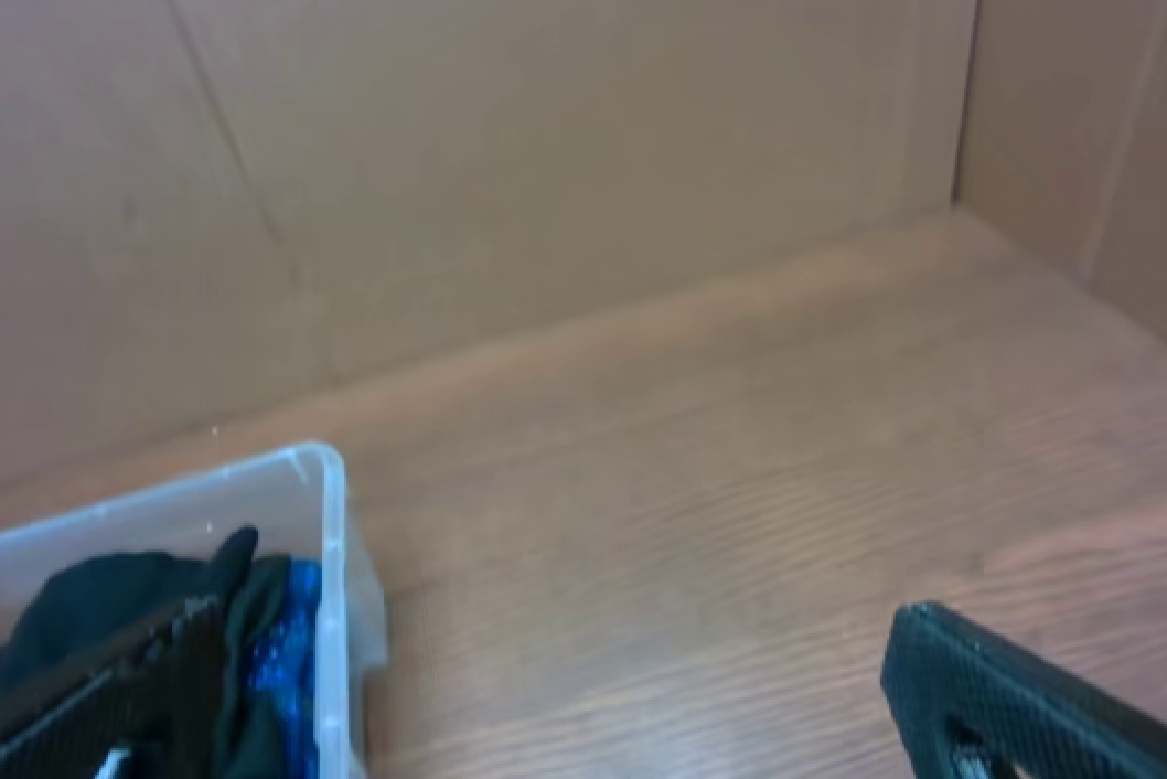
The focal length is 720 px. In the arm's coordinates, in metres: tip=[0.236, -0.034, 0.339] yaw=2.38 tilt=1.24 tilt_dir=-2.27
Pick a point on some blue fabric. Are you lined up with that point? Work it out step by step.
Blue fabric: at (283, 649)
Where the gripper would land if lowered straight down: below the picture
Error right in the picture ≈ -0.196 m
Error up in the picture ≈ 0.133 m
Picture right, in the arm's axes = (cos(yaw), sin(yaw)) = (cos(2.38), sin(2.38)) = (-0.724, 0.690)
Picture up, in the arm's axes = (-sin(yaw), cos(yaw)) = (-0.690, -0.724)
Move = error right × picture right + error up × picture up = -0.196 × (-0.724, 0.690) + 0.133 × (-0.690, -0.724) = (0.050, -0.232) m
New position = tip + move = (0.236, -0.034) + (0.050, -0.232) = (0.286, -0.266) m
Length of the move = √(0.050² + (-0.232)²) = 0.237 m
Lined up (within 0.02 m)? 0.237 ≥ 0.02, so no
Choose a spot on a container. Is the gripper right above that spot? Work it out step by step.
Container: at (279, 491)
Where the gripper would land if lowered straight down: below the picture
Error right in the picture ≈ -0.224 m
Error up in the picture ≈ 0.234 m
Picture right, in the arm's axes = (cos(yaw), sin(yaw)) = (cos(2.38), sin(2.38)) = (-0.724, 0.690)
Picture up, in the arm's axes = (-sin(yaw), cos(yaw)) = (-0.690, -0.724)
Move = error right × picture right + error up × picture up = -0.224 × (-0.724, 0.690) + 0.234 × (-0.690, -0.724) = (0.001, -0.324) m
New position = tip + move = (0.236, -0.034) + (0.001, -0.324) = (0.237, -0.358) m
Length of the move = √(0.001² + (-0.324)²) = 0.324 m
Lined up (within 0.02 m)? 0.324 ≥ 0.02, so no
